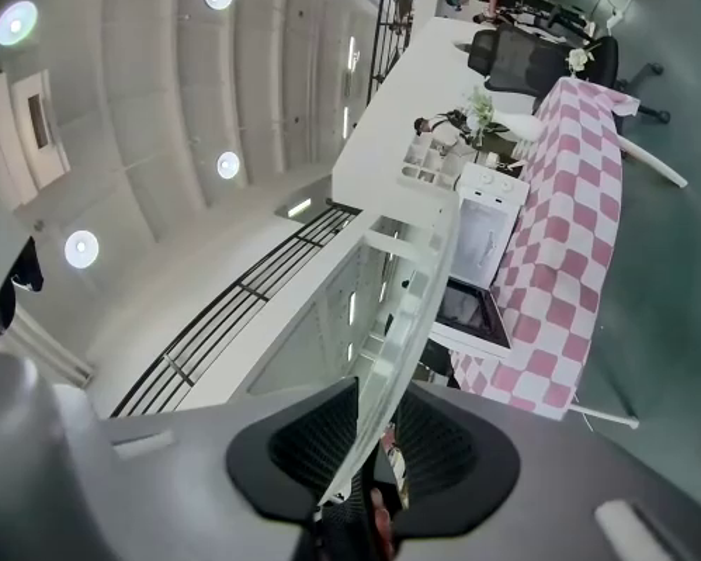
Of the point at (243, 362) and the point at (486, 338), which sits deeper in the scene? The point at (243, 362), it's more distant.
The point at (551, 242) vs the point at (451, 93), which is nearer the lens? The closer one is the point at (551, 242).
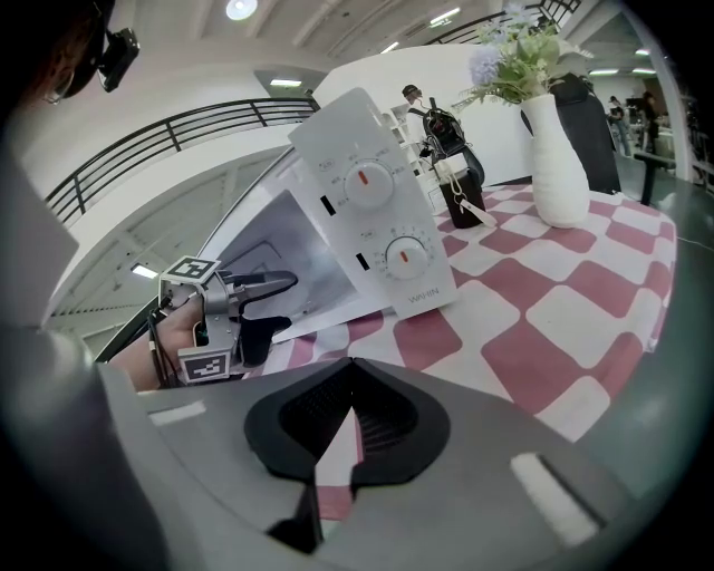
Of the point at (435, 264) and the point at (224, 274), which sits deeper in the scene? The point at (224, 274), it's more distant.
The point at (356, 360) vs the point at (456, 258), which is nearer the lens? The closer one is the point at (356, 360).
